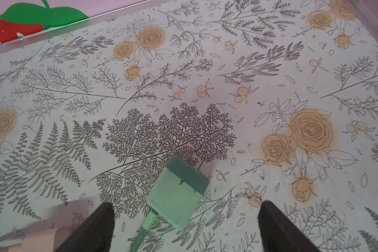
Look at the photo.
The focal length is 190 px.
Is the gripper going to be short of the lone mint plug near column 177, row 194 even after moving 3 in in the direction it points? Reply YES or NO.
NO
